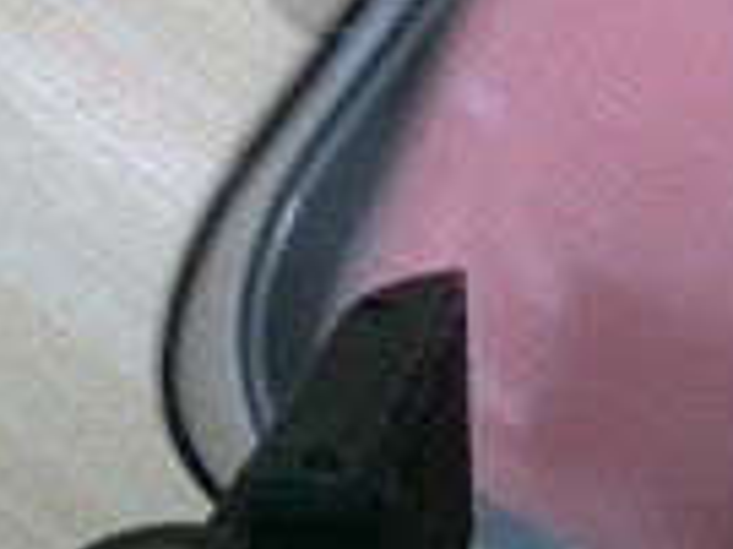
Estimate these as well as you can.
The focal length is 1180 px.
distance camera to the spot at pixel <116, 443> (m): 0.210
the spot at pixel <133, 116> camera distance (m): 0.202
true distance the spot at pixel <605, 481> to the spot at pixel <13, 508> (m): 0.117
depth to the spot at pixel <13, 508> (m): 0.218
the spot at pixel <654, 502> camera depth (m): 0.143
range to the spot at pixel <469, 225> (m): 0.151
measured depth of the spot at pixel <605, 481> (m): 0.143
